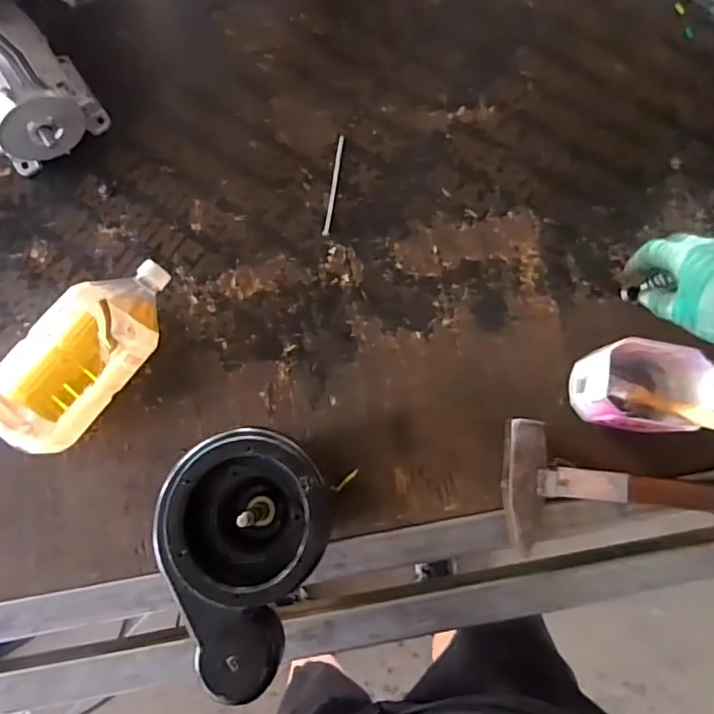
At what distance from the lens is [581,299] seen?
0.589 metres

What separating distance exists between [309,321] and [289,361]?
0.156 ft

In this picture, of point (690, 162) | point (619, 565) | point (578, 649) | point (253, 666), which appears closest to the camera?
point (253, 666)

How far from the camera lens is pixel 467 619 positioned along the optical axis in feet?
1.794

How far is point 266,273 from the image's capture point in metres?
0.600

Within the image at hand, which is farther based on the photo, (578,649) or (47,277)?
(578,649)

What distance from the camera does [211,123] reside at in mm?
629

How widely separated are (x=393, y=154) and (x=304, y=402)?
0.303 m

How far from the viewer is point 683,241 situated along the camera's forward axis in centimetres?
50.1

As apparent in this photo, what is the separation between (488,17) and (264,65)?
28.3cm

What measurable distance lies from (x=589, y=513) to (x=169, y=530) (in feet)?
1.326

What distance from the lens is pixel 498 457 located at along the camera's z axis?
0.567m

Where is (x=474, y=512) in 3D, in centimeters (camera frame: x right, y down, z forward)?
(11.8, 15.3, 56.1)

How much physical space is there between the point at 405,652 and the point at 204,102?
3.871 feet

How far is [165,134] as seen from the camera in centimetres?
63.2

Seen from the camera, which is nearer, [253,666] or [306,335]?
[253,666]

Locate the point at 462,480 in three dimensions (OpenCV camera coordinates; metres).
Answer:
(0.108, 0.123, 0.567)

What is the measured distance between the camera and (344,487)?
1.867 feet

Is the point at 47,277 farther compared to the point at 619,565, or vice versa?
the point at 47,277

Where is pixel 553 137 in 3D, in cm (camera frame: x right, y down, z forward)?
(23.2, -26.0, 61.6)

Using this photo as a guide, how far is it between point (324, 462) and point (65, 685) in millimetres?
322

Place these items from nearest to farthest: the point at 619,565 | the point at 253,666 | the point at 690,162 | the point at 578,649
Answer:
the point at 253,666 → the point at 619,565 → the point at 690,162 → the point at 578,649

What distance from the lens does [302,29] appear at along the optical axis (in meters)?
0.635
